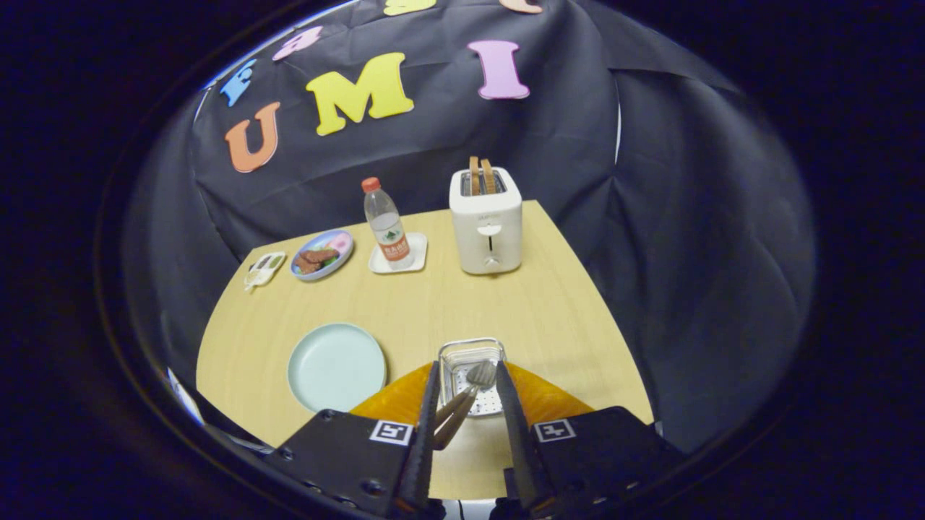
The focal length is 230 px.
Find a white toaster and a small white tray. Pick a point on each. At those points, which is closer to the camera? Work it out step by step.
White toaster: at (486, 211), depth ≈ 34.5 cm
Small white tray: at (380, 266), depth ≈ 51.4 cm
Compare the depths: 34.5 < 51.4
Closer to the camera: white toaster
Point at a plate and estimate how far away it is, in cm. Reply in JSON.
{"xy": [342, 239], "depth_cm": 60.3}
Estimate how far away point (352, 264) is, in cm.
54.0
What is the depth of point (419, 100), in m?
0.519
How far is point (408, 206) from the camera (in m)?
0.776
